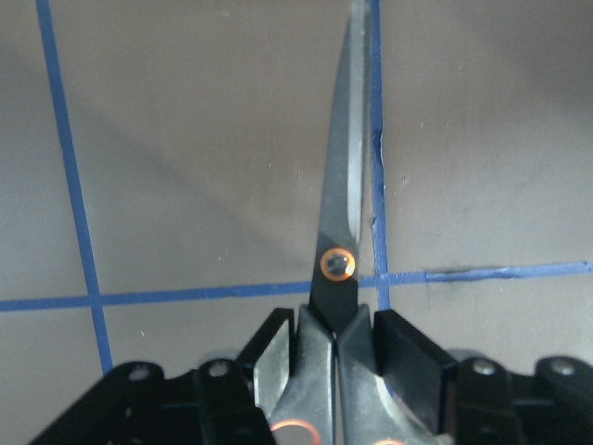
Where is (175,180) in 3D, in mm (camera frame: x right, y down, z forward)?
(-100, -32, 336)

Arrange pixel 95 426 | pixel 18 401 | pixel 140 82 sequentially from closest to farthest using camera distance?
pixel 95 426, pixel 140 82, pixel 18 401

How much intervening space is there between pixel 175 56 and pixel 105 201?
0.12 m

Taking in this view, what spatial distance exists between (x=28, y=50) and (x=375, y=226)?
0.957 ft

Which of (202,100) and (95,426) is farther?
(202,100)

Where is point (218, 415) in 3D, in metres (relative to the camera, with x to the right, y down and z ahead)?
(-0.017, 0.038, 0.085)

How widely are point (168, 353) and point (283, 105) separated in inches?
8.90

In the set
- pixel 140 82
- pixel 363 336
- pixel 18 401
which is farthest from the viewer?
pixel 18 401

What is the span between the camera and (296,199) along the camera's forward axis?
1.112ft

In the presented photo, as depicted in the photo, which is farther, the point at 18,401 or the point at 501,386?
the point at 18,401

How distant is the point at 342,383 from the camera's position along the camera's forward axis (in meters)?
0.13

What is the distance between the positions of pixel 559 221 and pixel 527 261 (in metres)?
0.04

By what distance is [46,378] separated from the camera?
371mm

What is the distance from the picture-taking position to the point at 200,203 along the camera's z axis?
1.115 feet

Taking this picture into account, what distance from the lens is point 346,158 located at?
0.14 meters

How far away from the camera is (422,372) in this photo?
0.367ft

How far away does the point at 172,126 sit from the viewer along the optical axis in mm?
328

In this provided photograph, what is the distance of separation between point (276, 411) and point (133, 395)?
50 mm

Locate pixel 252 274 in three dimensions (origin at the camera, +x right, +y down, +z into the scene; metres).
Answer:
(-0.042, 0.043, 0.352)

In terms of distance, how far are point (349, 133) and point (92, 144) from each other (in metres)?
0.27

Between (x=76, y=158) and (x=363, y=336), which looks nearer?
(x=363, y=336)

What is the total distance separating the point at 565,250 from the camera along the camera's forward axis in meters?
0.35

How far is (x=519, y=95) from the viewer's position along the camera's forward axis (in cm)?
32.3
